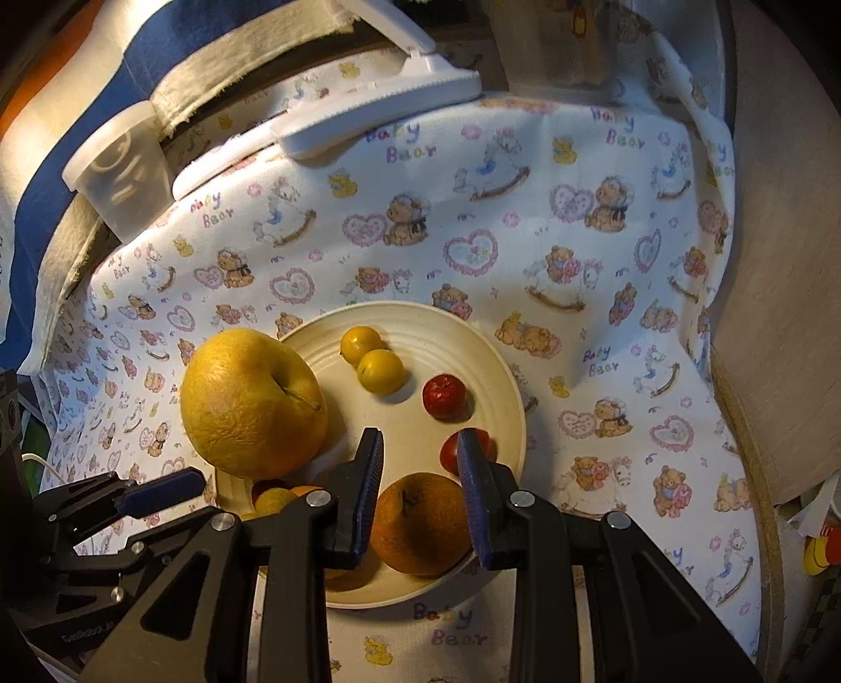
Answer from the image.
I'm wondering whether the yellow lemon at (381, 371) is less wide than 70 mm.
A. No
B. Yes
B
Could you tell me how far apart the yellow lemon at (381, 371) and the plate at (433, 342) really are?
A. 78 mm
B. 41 mm
B
